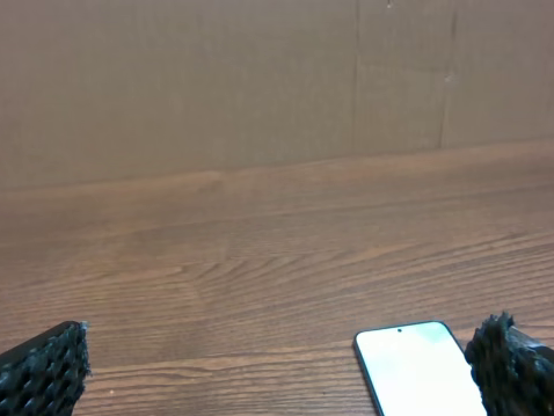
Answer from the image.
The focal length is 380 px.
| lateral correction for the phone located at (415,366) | Right |
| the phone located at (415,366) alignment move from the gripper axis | 0.106 meters right, then 0.148 meters down |
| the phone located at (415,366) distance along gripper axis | 0.122 meters |
